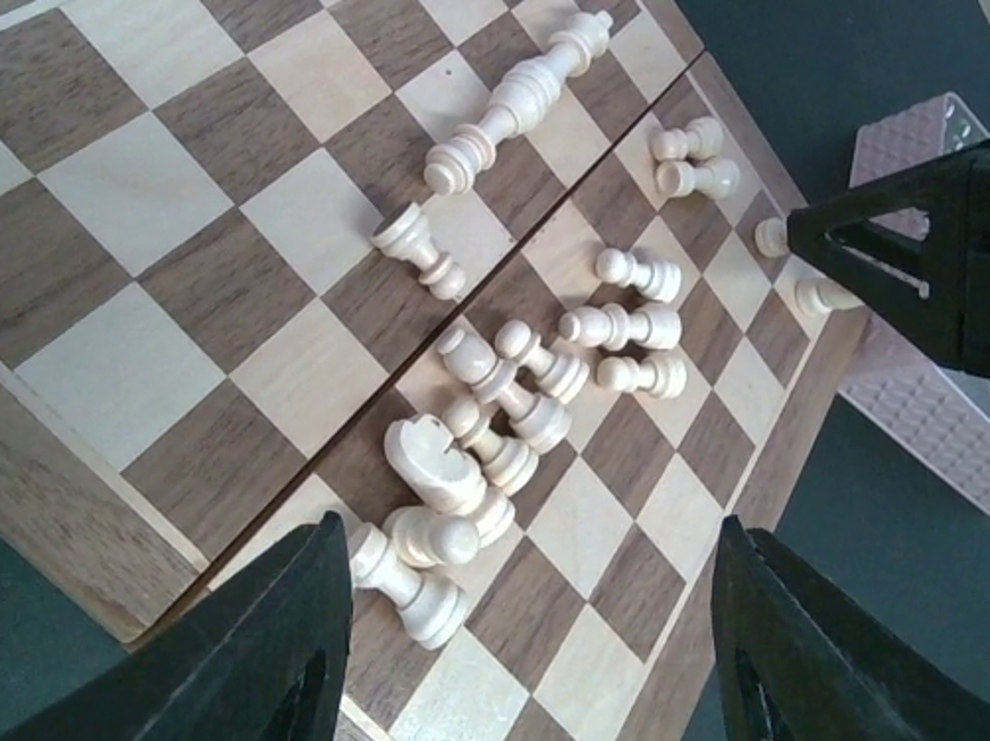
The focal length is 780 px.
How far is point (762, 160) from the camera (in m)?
0.33
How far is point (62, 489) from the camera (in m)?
0.16
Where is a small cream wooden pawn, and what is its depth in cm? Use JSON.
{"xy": [559, 373], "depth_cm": 22.3}
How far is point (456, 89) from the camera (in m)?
0.24
